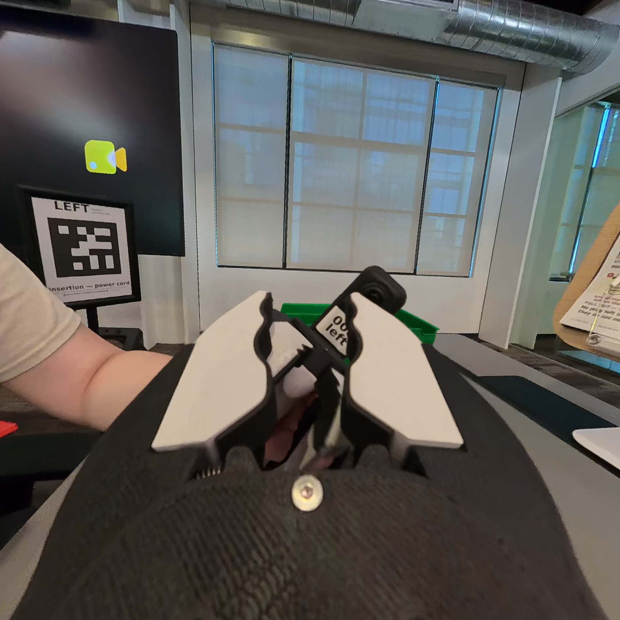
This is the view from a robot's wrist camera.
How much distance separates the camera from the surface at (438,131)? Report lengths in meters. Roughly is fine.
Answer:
~2.87m
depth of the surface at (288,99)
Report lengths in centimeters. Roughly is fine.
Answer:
~262cm
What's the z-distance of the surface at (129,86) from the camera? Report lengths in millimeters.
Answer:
~1165mm
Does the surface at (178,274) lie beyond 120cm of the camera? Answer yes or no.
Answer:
Yes
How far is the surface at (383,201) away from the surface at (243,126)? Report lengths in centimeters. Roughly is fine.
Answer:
~164cm
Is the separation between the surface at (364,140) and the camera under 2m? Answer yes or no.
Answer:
No
